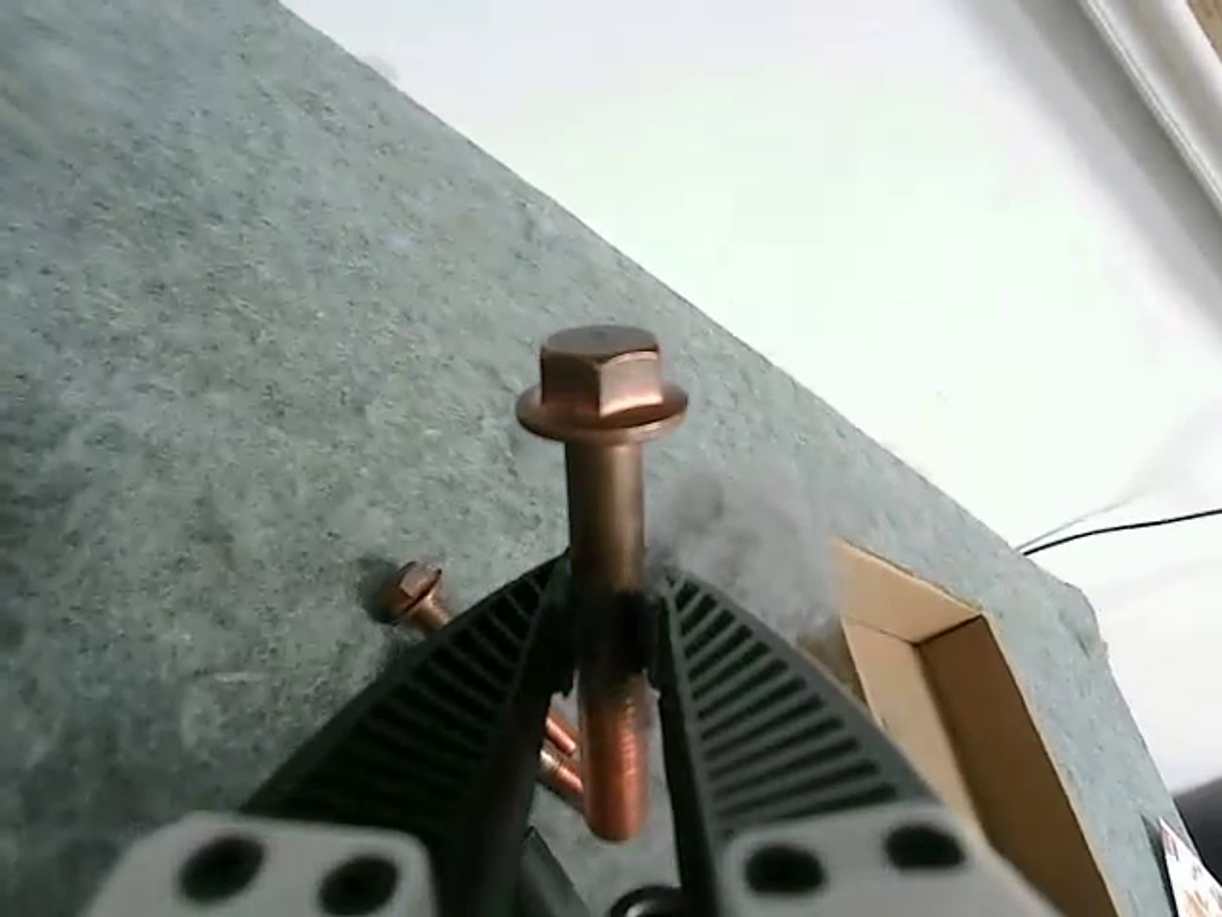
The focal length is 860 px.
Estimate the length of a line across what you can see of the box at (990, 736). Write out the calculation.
True span ≈ 15.9 cm
Endpoints: (838, 572), (1090, 844)
Apparent span = √((1090 − 838)² + (844 − 572)²) = 371 px
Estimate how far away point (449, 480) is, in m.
0.280
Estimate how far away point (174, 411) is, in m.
0.222
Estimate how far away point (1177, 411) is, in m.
0.599
